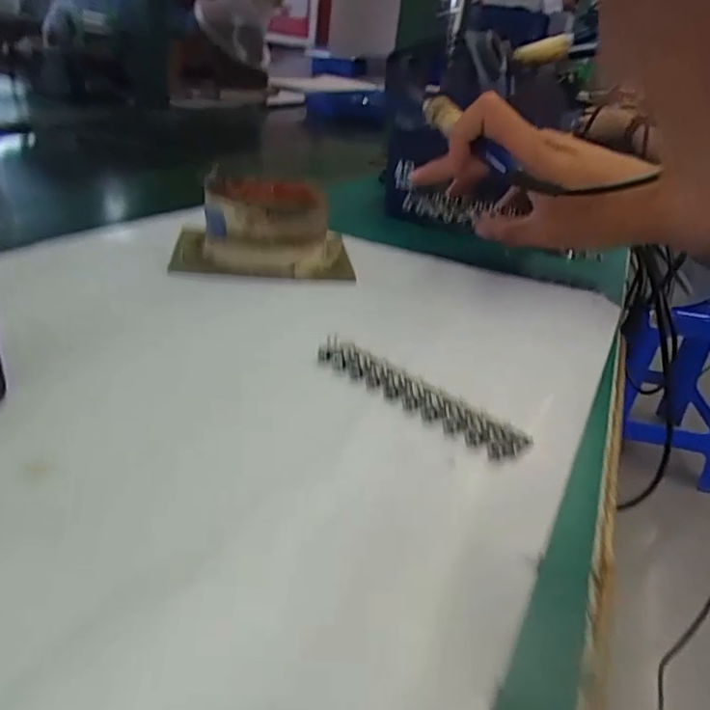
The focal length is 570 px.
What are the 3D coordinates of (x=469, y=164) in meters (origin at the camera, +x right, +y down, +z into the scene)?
(0.078, -0.130, 0.391)

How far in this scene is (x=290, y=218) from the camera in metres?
0.36

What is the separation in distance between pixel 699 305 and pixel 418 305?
0.19 metres

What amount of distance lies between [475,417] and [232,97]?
1.12 meters

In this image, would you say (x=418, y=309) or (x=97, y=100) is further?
(x=97, y=100)

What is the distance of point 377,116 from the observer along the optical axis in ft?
3.30

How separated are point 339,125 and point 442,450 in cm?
91.0

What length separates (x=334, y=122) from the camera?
1.03m

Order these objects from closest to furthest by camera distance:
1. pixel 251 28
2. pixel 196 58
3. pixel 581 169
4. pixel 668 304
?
pixel 581 169 < pixel 668 304 < pixel 251 28 < pixel 196 58

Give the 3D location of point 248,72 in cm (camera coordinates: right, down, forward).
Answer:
(-22.2, -58.9, 119.3)

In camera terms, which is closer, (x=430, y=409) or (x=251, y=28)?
(x=430, y=409)

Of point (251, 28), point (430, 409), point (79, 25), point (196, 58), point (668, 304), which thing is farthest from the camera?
point (196, 58)

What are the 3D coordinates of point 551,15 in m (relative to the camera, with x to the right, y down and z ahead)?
(0.637, -1.100, 1.854)

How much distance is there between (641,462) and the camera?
0.50 metres

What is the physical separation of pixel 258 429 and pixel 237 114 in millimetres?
847

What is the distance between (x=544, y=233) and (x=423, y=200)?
0.10 m

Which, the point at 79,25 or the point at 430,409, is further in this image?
the point at 79,25

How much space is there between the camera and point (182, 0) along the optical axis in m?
1.20

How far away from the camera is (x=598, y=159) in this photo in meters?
0.35

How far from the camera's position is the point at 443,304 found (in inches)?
14.93

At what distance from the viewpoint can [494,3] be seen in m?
1.88

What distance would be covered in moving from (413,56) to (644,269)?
0.30 m

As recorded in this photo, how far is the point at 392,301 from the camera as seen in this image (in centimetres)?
37.6
